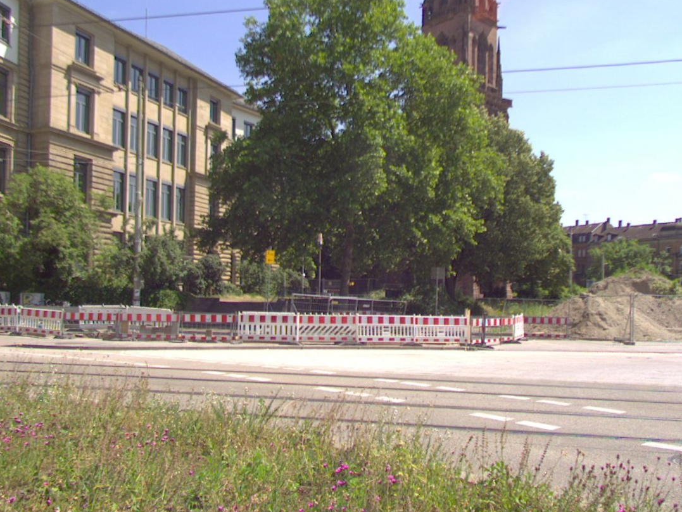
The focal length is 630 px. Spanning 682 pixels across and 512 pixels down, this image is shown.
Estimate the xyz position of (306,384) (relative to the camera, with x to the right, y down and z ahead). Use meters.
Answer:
(-0.62, 2.23, 11.11)

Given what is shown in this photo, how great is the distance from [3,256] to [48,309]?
7.86 m

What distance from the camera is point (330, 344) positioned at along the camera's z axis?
2452cm

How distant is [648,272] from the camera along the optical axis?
44426mm

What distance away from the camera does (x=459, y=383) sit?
11.8 metres

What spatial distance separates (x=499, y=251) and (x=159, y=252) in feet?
84.0

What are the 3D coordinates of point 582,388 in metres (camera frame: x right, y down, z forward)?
(4.35, 2.31, 11.39)

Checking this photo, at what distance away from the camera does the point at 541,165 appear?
154 feet

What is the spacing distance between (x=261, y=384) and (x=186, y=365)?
4.05m

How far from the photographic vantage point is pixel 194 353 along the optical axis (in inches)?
755

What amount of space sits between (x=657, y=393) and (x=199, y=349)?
1349 cm

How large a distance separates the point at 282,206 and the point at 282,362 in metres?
19.4

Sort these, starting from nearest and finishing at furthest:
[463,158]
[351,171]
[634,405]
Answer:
[634,405] < [351,171] < [463,158]

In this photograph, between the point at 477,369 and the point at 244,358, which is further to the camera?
the point at 244,358

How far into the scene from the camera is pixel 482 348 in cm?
2287

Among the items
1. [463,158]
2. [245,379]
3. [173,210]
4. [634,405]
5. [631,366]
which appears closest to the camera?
[634,405]

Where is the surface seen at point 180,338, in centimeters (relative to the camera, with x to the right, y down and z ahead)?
(-641, 322, 2503)

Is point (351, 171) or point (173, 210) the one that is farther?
point (173, 210)

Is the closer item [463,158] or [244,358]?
[244,358]

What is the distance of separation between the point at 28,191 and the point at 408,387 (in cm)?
2789

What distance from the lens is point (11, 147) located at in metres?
38.0

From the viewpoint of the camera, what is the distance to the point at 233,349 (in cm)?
2040

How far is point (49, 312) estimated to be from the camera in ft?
88.3
